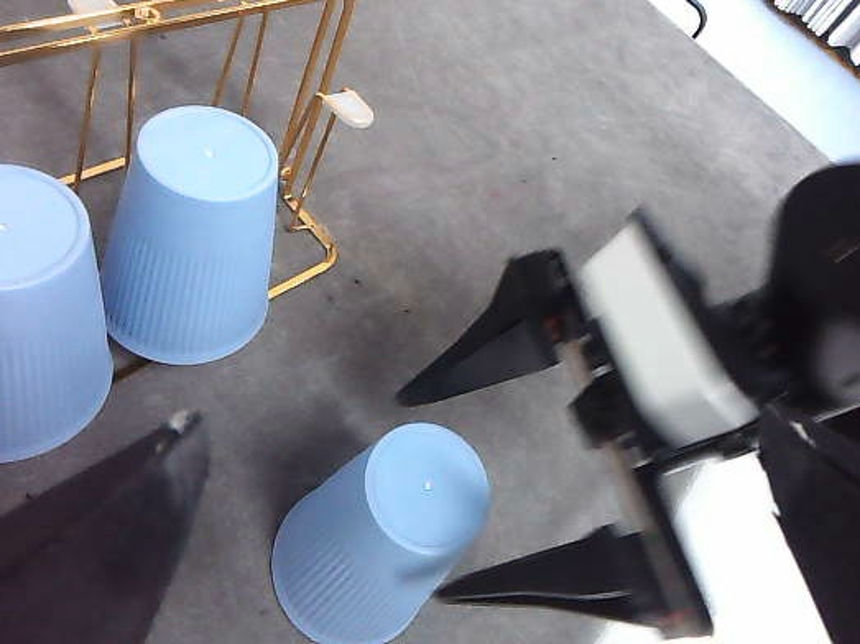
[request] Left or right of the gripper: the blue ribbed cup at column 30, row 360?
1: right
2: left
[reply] 2
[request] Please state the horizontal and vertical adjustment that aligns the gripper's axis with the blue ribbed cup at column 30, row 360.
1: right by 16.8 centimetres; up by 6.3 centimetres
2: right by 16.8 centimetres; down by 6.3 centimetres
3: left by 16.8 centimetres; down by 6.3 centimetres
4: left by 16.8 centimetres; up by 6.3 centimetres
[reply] 3
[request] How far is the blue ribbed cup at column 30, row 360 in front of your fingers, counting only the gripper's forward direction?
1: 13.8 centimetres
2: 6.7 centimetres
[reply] 1
